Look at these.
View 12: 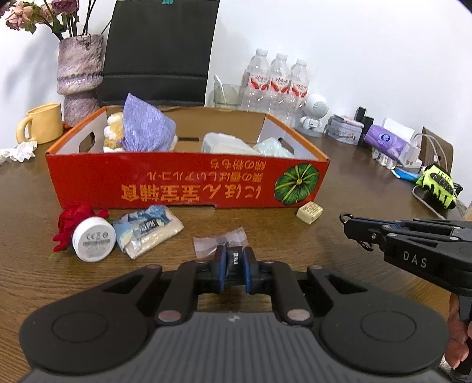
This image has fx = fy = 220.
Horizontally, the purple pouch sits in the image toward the right.
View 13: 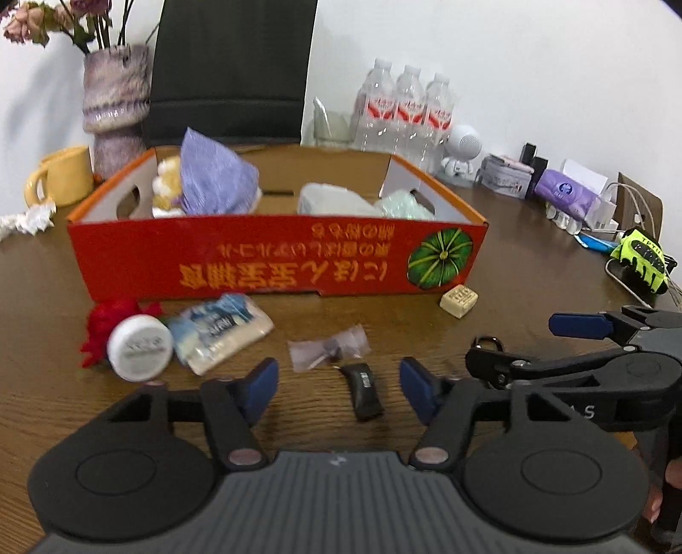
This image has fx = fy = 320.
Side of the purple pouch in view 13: left.
